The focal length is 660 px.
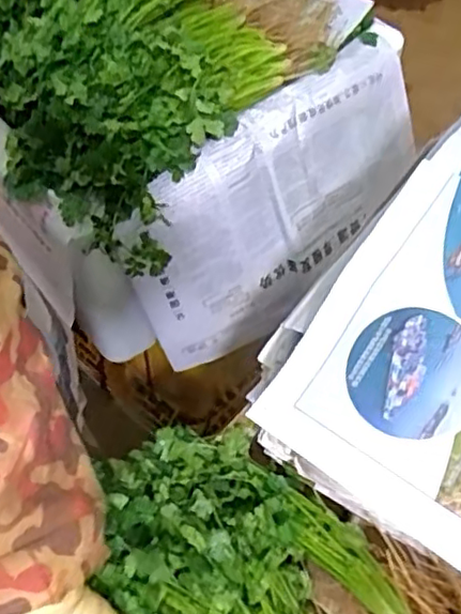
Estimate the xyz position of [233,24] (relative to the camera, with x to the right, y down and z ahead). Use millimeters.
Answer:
(3, -294, 690)

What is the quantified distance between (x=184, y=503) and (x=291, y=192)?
13.70 inches

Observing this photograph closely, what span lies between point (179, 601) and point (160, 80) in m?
0.44

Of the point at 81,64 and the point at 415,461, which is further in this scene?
the point at 81,64

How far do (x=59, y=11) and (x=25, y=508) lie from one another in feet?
1.61

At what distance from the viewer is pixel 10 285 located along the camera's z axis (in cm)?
38.6

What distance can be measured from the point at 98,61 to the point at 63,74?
0.04 metres

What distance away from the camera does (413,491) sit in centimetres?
35.0

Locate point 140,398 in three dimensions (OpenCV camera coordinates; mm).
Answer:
(-174, 176, 1260)

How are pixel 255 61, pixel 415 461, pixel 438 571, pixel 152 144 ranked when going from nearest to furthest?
pixel 415 461, pixel 438 571, pixel 152 144, pixel 255 61

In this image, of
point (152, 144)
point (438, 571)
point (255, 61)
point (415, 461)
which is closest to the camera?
point (415, 461)

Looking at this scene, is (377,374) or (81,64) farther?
(81,64)

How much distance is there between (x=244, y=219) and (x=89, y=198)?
165mm

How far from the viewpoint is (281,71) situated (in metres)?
0.68

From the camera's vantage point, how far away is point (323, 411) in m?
0.39

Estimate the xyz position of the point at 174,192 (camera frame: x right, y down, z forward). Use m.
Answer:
(-0.053, -0.109, 0.625)

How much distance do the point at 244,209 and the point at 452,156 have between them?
0.874 feet

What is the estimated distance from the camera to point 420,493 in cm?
34.8

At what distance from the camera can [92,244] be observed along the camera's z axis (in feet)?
1.95

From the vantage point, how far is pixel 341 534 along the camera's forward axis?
0.51 m

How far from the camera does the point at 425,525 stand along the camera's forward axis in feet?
1.12

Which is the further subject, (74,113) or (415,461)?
(74,113)

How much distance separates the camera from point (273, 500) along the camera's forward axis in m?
0.53
